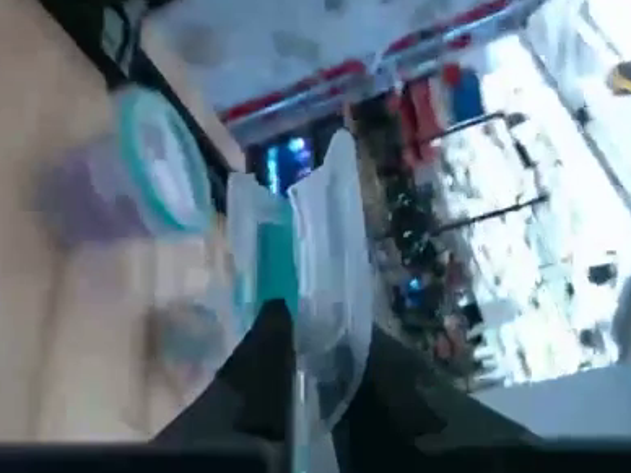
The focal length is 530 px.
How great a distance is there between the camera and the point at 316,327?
0.09 meters

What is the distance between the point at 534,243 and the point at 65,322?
395.2 centimetres

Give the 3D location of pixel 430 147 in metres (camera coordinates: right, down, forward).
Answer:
(0.803, -0.634, 3.869)

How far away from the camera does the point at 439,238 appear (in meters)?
3.96

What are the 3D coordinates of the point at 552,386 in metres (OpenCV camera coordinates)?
(1.677, 1.071, 3.931)

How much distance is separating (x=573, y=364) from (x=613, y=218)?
107.5cm

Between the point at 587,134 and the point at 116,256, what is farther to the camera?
the point at 587,134

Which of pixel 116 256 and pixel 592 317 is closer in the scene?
pixel 116 256

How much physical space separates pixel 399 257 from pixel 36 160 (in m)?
3.76

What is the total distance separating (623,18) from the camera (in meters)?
3.55

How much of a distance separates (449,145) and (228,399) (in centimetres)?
395.4

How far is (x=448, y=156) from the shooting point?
386.2 cm

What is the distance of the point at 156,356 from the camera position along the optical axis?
422mm

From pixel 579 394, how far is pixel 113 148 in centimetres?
416.3

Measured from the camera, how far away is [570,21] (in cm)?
364.7

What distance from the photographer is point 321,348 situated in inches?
3.43

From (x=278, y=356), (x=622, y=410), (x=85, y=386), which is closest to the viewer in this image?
(x=278, y=356)

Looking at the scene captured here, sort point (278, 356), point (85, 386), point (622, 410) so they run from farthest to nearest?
point (622, 410) > point (85, 386) > point (278, 356)

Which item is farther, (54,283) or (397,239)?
(397,239)

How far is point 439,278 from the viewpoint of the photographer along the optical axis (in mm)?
3998

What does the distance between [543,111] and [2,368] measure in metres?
4.01

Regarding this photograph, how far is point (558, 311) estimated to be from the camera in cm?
395.5

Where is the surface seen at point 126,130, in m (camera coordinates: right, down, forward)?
(-0.122, -0.068, 0.330)
